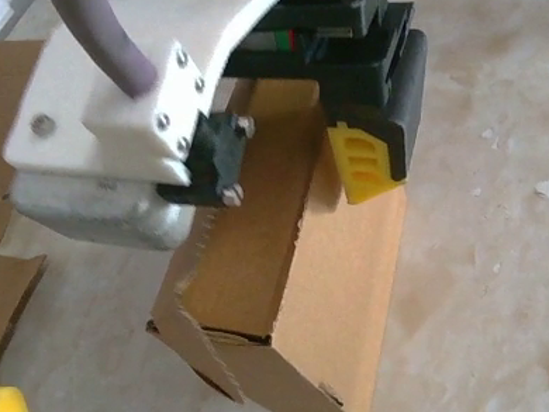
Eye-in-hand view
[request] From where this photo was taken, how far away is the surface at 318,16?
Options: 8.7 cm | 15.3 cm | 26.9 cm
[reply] 15.3 cm
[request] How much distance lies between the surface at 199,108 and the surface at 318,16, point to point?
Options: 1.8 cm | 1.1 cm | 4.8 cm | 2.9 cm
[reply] 4.8 cm
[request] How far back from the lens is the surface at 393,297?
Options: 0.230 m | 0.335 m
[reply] 0.335 m
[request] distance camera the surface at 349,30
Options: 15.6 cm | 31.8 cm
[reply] 15.6 cm
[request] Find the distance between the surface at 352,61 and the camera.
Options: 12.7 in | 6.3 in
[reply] 6.3 in
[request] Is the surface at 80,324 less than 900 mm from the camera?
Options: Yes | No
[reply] Yes
